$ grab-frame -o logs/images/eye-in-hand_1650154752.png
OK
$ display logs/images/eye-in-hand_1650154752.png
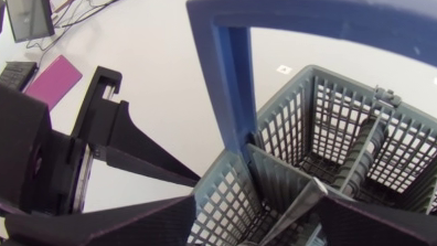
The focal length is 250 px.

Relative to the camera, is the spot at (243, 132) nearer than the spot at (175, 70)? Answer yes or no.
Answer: Yes.
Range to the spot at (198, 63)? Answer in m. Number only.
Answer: 0.389
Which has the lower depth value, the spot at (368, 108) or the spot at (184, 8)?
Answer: spot at (368, 108)
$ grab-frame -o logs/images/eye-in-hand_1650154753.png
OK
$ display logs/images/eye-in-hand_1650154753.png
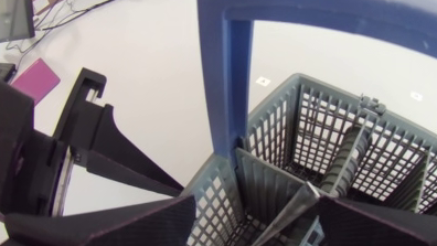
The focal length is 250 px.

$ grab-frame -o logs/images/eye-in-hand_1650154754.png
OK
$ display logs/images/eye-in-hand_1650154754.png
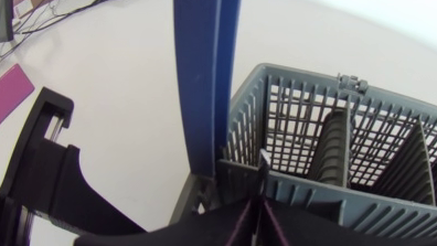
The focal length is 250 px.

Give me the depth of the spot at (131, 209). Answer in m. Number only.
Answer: 0.217
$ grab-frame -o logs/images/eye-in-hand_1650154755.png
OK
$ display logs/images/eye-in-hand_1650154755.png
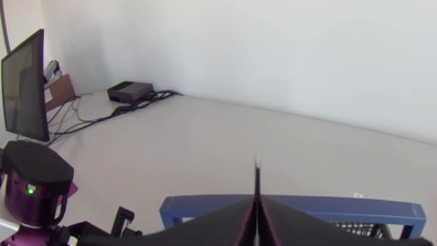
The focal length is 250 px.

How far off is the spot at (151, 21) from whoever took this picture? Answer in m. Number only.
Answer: 0.964
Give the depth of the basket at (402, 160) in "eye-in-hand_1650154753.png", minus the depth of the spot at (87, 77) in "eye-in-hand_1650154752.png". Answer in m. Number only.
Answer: -0.324
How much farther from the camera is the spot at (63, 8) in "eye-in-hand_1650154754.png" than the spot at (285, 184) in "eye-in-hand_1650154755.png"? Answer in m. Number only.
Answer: 0.305
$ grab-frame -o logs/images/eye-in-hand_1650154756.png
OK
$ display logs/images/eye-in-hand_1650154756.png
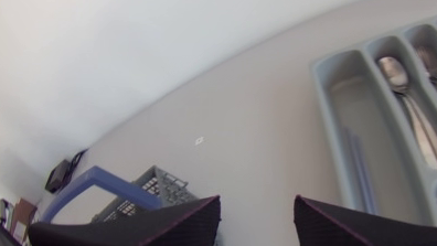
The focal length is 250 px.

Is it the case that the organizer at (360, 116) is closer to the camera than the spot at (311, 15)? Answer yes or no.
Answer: Yes.
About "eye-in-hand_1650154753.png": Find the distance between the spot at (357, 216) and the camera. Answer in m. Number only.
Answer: 0.068
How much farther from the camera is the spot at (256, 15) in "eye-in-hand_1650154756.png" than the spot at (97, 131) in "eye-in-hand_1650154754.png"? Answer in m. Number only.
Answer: 0.298
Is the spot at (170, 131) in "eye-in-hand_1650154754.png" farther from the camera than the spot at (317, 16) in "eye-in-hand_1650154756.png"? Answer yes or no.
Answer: No.
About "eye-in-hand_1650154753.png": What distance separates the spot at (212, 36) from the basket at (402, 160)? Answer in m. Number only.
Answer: 0.166
